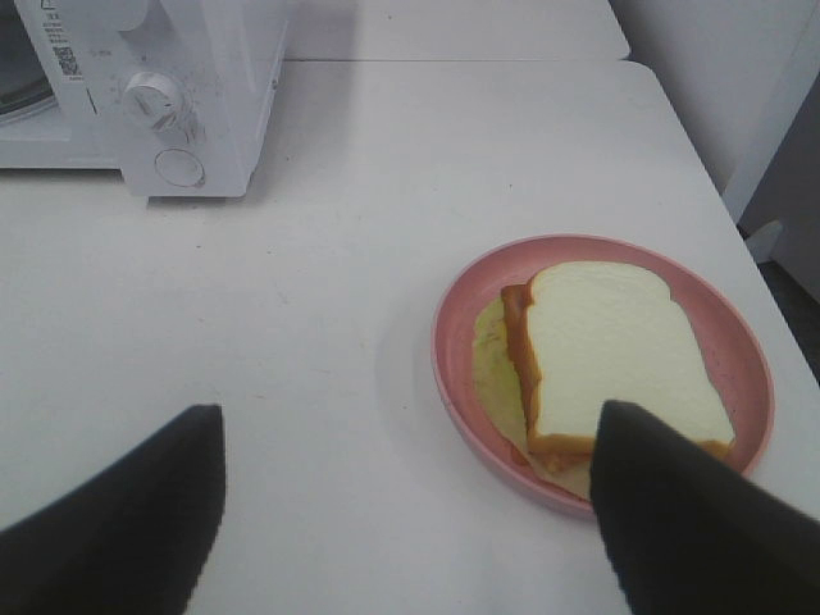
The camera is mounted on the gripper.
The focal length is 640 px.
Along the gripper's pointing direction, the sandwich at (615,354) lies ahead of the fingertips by 23 cm.
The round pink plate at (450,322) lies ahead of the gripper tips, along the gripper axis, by 29 cm.
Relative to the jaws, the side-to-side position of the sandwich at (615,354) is 12 cm to the right.
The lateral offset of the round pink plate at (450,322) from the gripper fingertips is 3 cm to the right.
